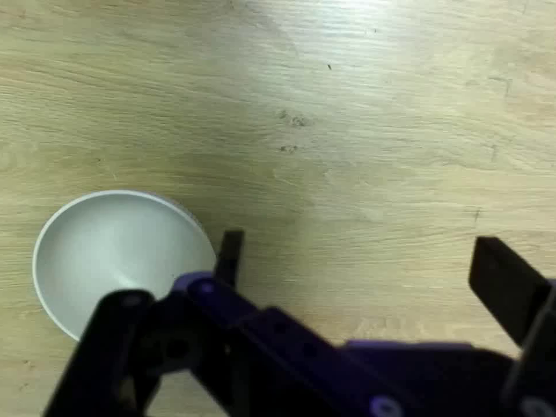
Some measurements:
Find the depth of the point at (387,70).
37.8 centimetres

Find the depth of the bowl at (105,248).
40.7 centimetres

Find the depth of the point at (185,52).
36.5 centimetres

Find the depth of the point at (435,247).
43.3 centimetres

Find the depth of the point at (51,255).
37.7 centimetres

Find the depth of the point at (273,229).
41.8 centimetres

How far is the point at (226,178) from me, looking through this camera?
40.0 centimetres

